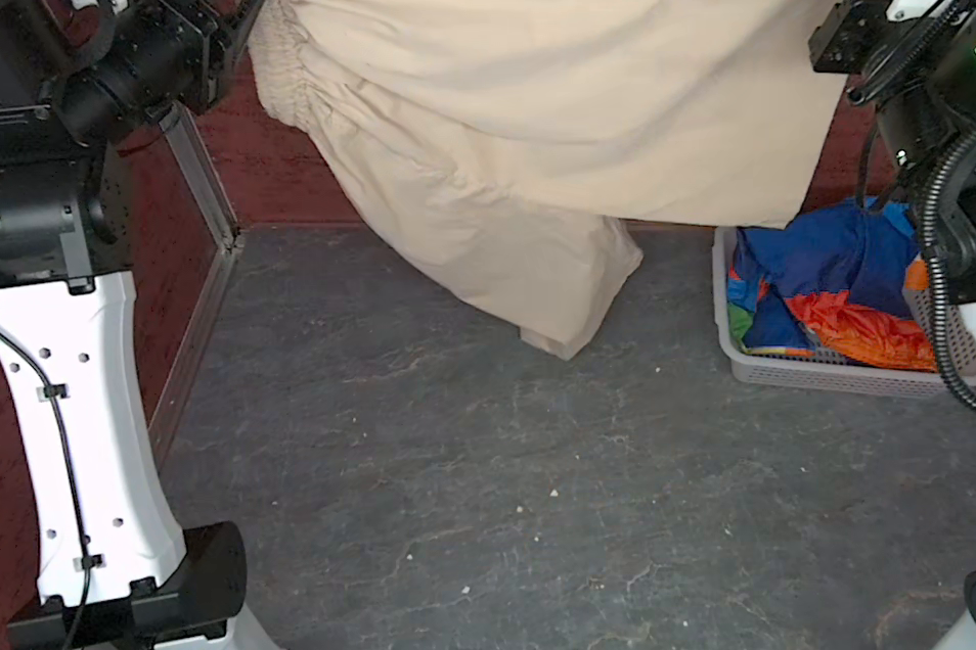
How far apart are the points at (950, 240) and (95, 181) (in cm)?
48.2
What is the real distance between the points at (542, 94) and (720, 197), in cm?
20.0
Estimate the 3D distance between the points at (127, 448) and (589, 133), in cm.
45.2
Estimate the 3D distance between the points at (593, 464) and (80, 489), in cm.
65.7
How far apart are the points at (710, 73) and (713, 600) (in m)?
0.590
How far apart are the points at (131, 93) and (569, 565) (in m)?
0.677
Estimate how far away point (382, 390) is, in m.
1.032
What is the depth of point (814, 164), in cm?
69.0
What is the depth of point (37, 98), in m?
0.390
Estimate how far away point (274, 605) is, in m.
0.854
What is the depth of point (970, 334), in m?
0.461
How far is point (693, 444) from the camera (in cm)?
99.1
